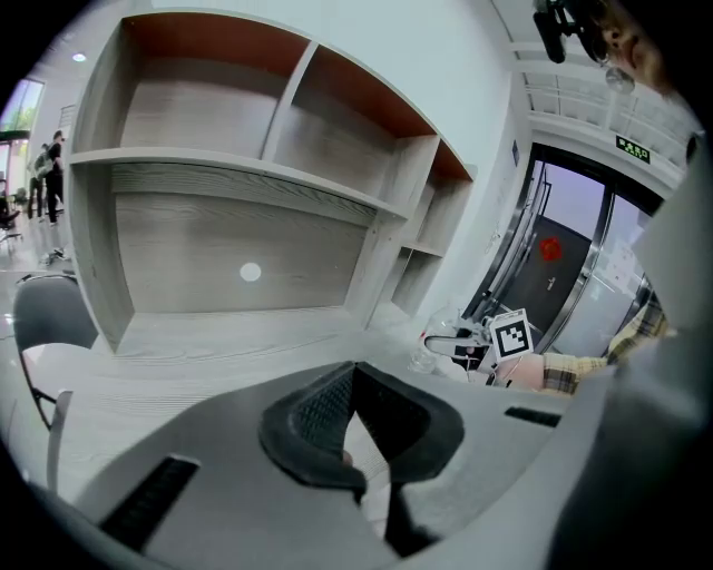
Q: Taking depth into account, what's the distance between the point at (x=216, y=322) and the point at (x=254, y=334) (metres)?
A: 0.103 m
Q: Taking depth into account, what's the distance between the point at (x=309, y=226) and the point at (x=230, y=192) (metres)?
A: 0.191 m
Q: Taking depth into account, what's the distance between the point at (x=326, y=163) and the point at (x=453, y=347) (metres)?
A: 0.466 m
